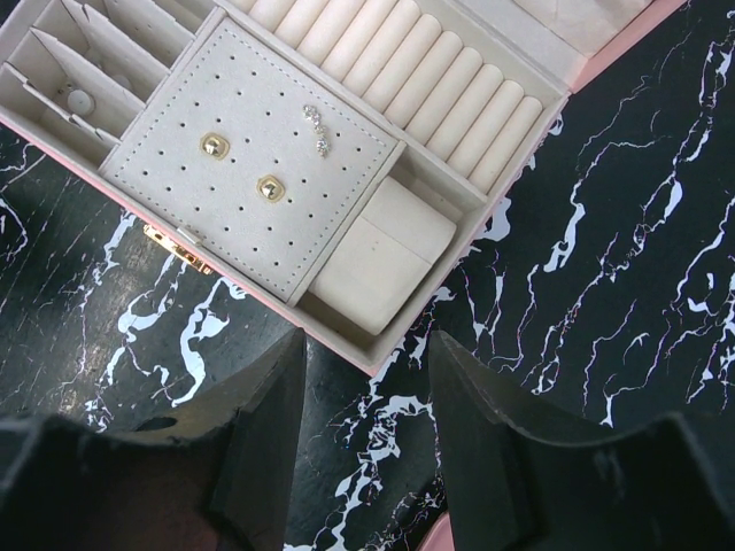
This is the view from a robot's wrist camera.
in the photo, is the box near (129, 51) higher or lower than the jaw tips Higher.
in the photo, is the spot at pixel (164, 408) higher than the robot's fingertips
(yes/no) No.
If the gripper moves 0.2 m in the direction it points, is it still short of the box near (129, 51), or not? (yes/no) No.
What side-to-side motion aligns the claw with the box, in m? left: 0.114
